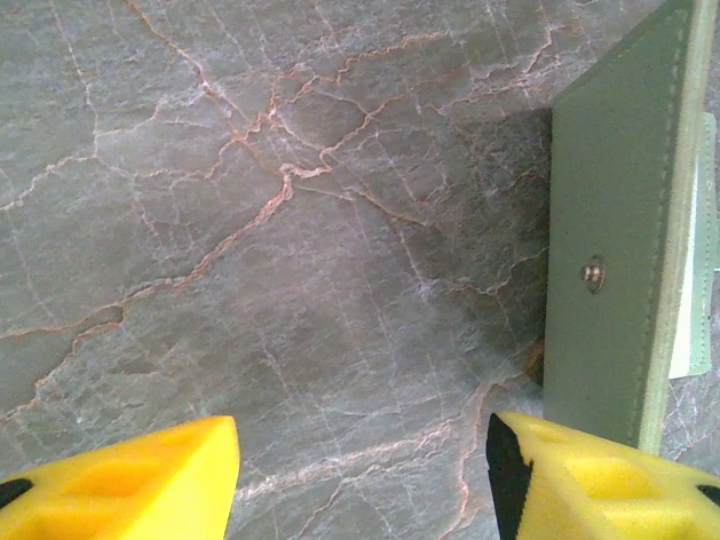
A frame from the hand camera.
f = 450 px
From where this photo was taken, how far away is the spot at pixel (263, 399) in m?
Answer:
0.122 m
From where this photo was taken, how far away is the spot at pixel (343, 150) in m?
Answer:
0.128 m
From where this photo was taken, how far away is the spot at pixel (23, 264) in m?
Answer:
0.100 m
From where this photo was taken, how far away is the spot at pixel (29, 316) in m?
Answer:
0.101 m
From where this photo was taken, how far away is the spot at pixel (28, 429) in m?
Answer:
0.102 m
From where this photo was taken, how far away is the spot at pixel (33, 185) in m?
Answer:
0.100 m
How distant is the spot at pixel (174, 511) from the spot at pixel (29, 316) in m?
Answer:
0.065 m
